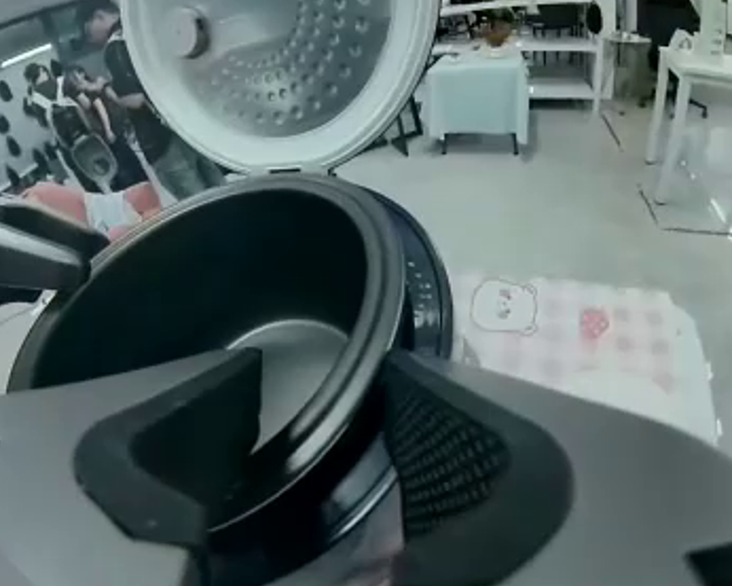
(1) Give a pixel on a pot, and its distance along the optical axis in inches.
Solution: (206, 278), 9 inches
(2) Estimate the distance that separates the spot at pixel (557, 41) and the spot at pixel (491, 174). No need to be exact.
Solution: They're about 63 inches apart.
